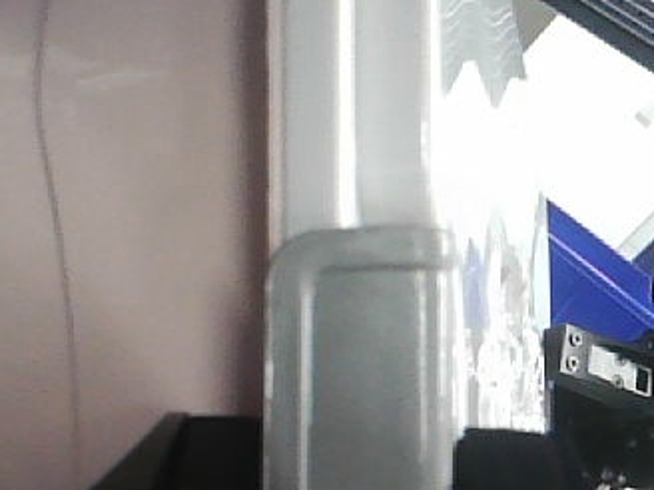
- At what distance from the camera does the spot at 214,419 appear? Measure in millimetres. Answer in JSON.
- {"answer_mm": 107}
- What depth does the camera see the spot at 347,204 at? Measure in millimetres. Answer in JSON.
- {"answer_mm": 98}
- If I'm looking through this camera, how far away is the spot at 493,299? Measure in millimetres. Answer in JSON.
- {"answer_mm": 179}
